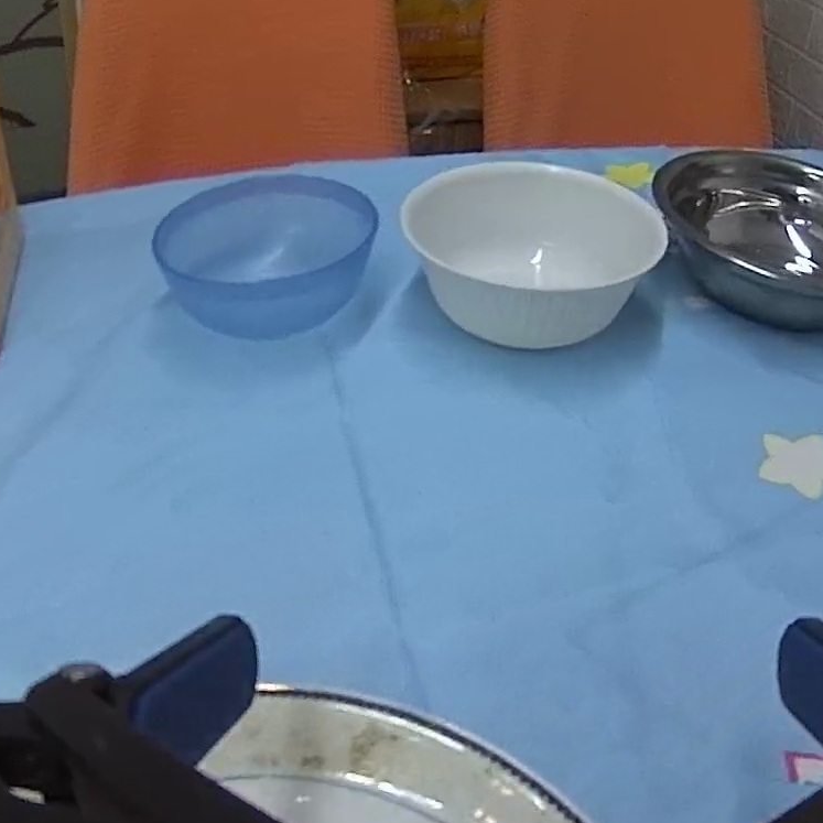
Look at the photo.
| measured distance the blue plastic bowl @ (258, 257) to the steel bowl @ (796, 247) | 0.280m |
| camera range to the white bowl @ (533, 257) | 0.400m |
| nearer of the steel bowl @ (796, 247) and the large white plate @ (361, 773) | the large white plate |
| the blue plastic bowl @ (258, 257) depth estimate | 0.386m |
